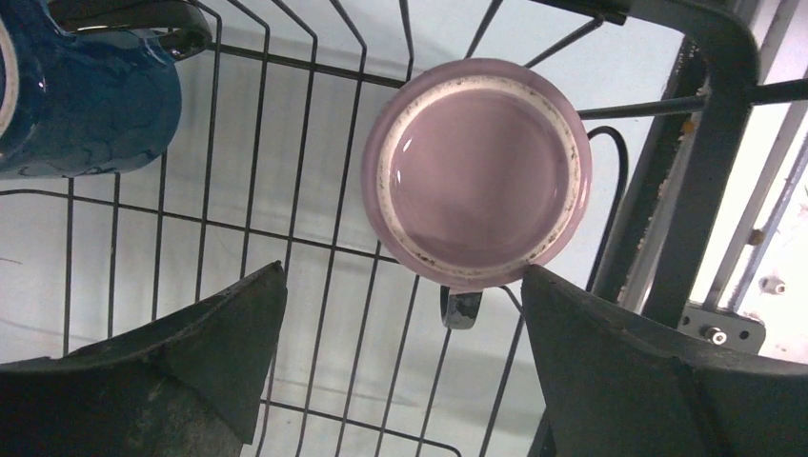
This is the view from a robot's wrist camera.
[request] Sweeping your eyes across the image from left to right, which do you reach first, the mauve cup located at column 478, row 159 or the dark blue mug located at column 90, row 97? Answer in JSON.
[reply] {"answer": "the dark blue mug"}
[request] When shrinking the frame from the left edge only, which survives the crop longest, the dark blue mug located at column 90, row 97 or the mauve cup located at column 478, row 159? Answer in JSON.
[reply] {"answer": "the mauve cup"}
